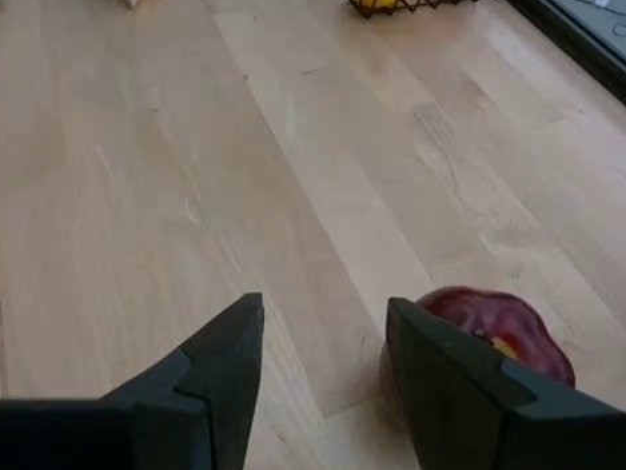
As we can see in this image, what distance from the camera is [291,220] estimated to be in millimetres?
275

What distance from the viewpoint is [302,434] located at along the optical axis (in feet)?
0.683

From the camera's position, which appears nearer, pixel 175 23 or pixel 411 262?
pixel 411 262

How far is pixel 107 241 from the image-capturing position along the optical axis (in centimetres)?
25.0

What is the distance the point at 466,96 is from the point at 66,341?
340 millimetres

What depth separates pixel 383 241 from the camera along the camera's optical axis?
276 millimetres

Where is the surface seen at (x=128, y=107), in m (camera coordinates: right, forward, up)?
(-0.136, 0.311, 0.094)

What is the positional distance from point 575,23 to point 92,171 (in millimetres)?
439

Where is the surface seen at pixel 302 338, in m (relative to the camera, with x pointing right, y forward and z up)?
(-0.006, 0.234, -0.056)

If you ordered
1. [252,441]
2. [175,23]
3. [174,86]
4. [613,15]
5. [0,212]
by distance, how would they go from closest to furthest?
[252,441]
[0,212]
[174,86]
[175,23]
[613,15]

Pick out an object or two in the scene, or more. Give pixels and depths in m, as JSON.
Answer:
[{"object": "dark red apple", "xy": [494, 333], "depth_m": 0.167}]

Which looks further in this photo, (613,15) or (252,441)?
(613,15)

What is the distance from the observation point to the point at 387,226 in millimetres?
283

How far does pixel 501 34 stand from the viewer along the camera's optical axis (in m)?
0.423

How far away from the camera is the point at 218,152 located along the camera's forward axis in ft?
0.978

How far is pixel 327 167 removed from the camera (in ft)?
0.996

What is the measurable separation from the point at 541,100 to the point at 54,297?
0.393 metres
